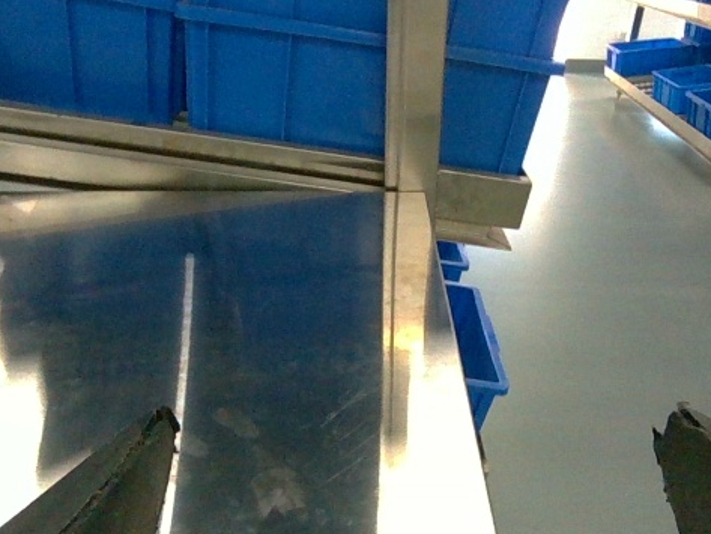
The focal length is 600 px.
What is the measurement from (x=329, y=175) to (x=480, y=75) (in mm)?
226

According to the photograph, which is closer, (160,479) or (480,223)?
(160,479)

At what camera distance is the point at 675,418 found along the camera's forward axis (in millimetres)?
97

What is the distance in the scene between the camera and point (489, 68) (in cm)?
75.7

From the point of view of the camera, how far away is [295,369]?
44.7cm

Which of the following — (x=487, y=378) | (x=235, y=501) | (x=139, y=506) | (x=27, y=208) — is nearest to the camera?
(x=139, y=506)

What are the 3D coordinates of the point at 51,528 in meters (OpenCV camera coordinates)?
(-0.037, 0.032, 0.073)

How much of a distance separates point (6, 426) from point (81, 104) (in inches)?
23.19

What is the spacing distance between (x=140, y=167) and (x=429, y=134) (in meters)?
0.360

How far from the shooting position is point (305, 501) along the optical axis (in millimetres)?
338

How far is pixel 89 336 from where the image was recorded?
0.481 metres

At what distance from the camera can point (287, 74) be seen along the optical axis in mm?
768

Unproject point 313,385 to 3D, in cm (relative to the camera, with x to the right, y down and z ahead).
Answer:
(-3.1, 8.6, 43.1)

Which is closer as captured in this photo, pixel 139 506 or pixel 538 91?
pixel 139 506

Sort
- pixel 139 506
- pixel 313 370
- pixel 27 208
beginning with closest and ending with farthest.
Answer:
pixel 139 506 < pixel 313 370 < pixel 27 208

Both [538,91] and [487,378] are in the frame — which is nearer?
[538,91]

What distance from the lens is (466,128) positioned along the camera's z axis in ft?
2.617

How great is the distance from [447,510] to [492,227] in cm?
59.4

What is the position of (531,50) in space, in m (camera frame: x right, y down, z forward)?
(0.214, -0.264, 0.744)

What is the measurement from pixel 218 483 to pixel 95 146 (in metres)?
0.562

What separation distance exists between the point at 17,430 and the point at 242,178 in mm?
446

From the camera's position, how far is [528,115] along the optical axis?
780 mm

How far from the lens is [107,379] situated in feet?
1.422
